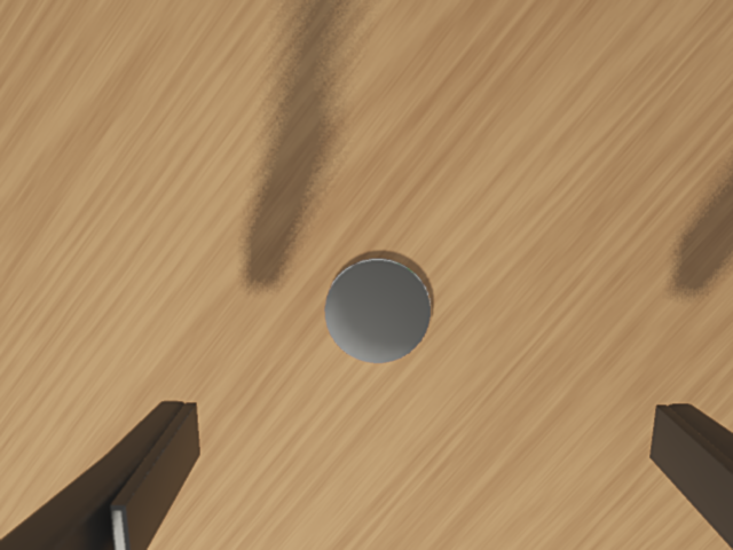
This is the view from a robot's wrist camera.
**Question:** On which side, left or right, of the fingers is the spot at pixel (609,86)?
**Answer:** Right.

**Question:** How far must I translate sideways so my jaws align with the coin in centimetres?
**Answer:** 0.9 cm left.

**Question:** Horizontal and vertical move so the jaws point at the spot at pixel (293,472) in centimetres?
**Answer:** 2.9 cm left / 2.6 cm down.

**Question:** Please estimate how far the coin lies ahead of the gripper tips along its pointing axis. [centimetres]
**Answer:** Approx. 2.6 cm.

